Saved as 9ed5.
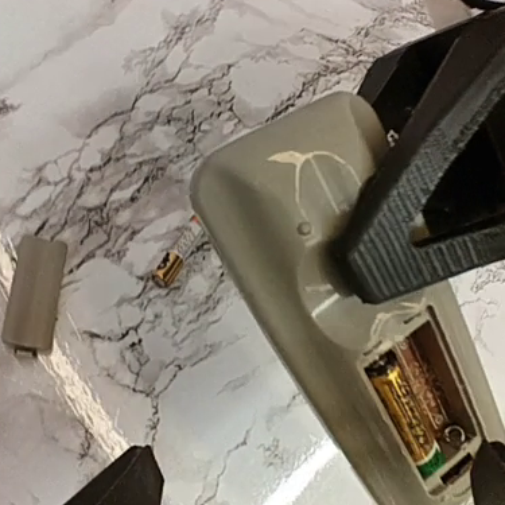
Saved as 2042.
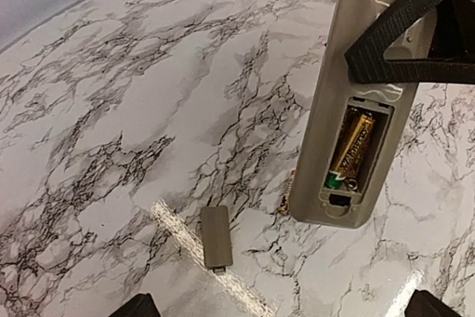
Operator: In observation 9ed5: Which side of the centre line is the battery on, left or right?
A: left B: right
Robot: B
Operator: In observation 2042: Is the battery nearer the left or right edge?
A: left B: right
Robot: B
